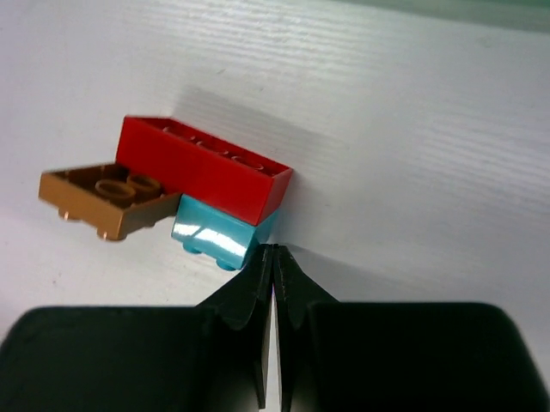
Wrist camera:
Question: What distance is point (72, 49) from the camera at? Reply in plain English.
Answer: The camera is 16.3cm from point (72, 49).

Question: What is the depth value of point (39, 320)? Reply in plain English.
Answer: It's about 3.3cm away.

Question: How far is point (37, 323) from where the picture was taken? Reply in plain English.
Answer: Close to 3.3cm.

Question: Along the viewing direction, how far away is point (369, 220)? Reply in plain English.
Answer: 14.2cm or so.

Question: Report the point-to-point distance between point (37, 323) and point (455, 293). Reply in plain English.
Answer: About 14.7cm, straight-line.

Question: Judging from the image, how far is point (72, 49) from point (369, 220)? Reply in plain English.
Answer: Looks like 16.2cm.

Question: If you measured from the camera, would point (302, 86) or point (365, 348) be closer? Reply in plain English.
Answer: point (365, 348)

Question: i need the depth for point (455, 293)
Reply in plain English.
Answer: Depth: 13.8cm.

